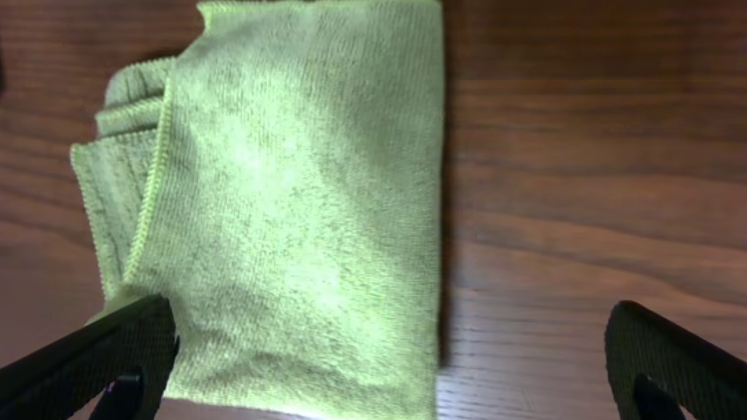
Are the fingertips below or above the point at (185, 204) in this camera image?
Below
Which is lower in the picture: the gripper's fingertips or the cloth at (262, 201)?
The gripper's fingertips
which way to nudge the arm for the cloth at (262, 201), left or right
Left
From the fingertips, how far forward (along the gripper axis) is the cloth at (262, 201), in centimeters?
9.0 cm
